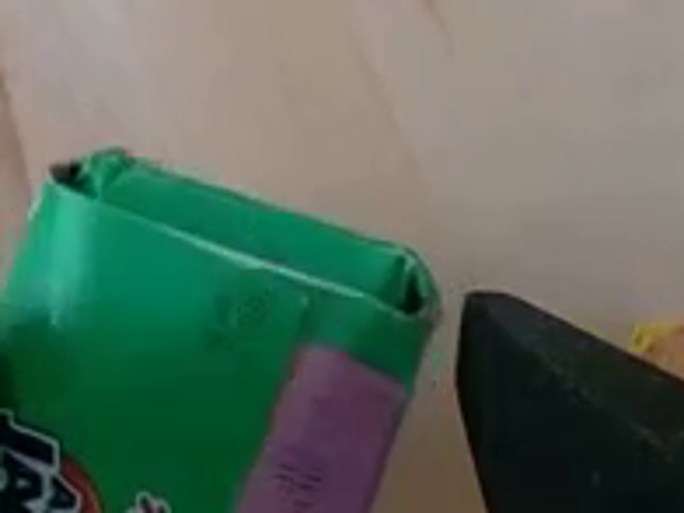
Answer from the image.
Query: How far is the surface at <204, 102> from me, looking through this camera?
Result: about 24.1 centimetres
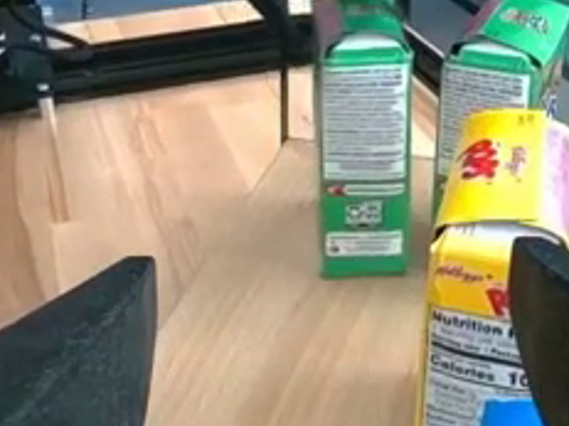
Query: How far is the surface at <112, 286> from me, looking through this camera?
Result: about 9.0 centimetres
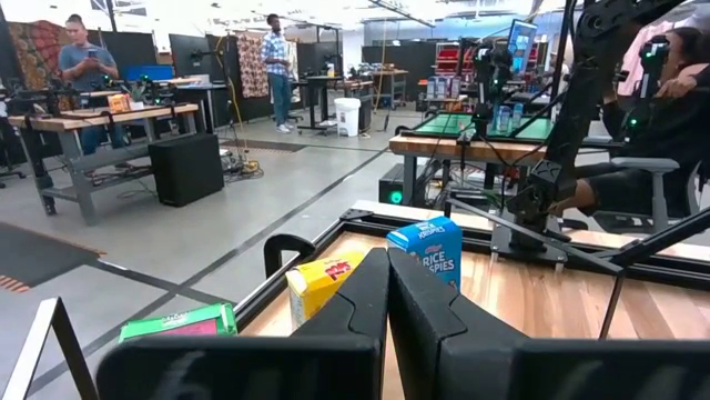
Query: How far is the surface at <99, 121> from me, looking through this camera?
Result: about 274.8 centimetres
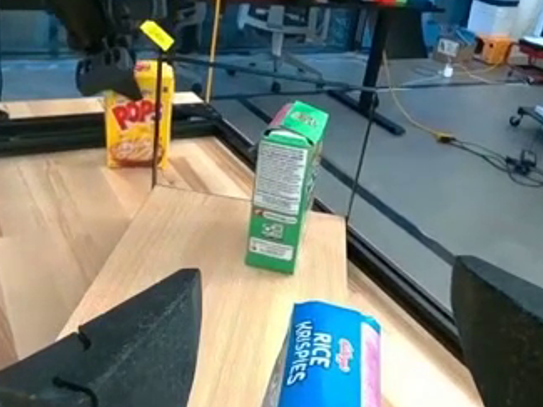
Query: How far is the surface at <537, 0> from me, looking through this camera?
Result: about 507.4 centimetres
